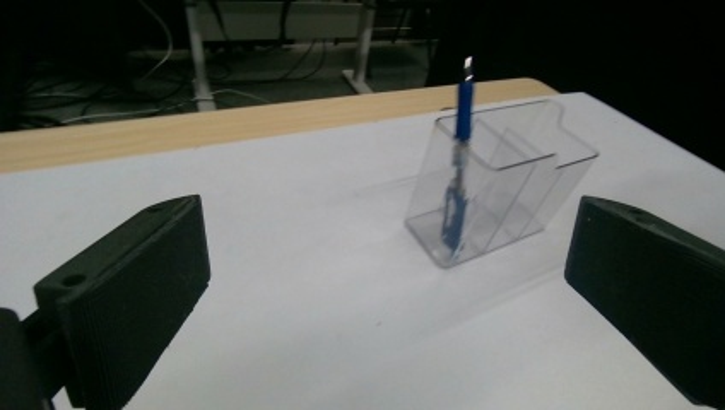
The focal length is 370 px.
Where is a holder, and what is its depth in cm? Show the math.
Location: (515, 147)
Endpoints: (410, 206), (578, 139)
Apparent span = sqrt((578 - 410)^2 + (206 - 139)^2) = 181 px
Real span: about 14.7 cm
Distance = focal length * real span / apparent span = 370 * 14.7 / 181 = 30.0 cm
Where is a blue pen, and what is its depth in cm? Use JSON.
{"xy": [453, 209], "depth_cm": 26.3}
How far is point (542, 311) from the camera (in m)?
0.279
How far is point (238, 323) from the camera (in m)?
0.238
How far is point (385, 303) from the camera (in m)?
0.265
